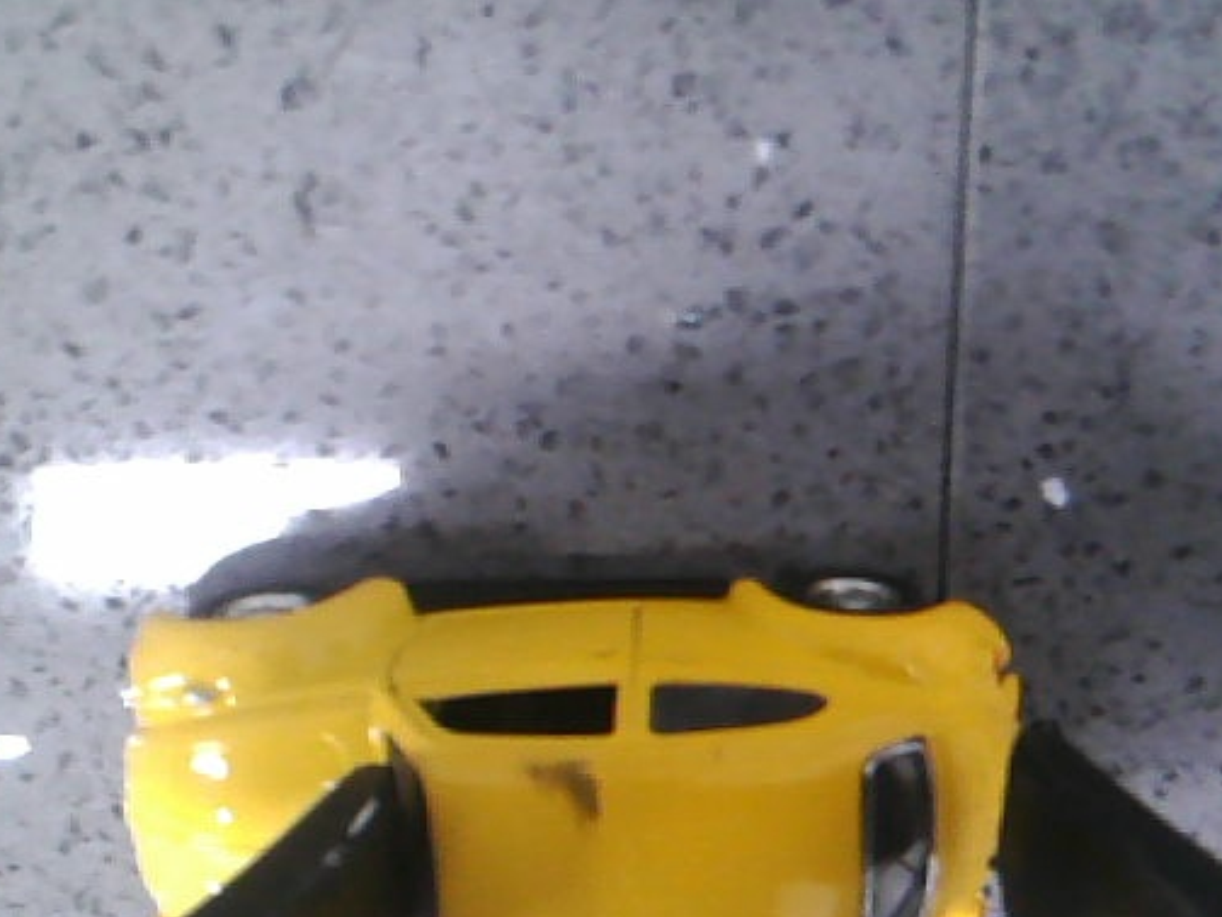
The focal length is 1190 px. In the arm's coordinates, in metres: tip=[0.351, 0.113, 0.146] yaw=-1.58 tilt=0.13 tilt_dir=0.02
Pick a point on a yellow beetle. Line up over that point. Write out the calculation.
Yellow beetle: pixel (711, 809)
Going straight down, the gripper lands at: (726, 841)
Offset right in the image ≈ -0.002 m
Offset up in the image ≈ 0.006 m
Image right, in the arm's axes = (cos(yaw), sin(yaw)) = (cos(-1.58), sin(-1.58)) = (-0.009, -1.000)
Image up, in the arm's axes = (-sin(yaw), cos(yaw)) = (1.000, -0.009)
Move = offset right · image right + offset up · image up = -0.002 · (-0.009, -1.000) + 0.006 · (1.000, -0.009) = (0.006, 0.002) m
Target = tip + move = (0.351, 0.113) + (0.006, 0.002) = (0.357, 0.115) m
Distance to move = √(0.006² + 0.002²) = 0.006 m
Lined up before the move (within 0.02 m)? 0.006 < 0.02, so yes
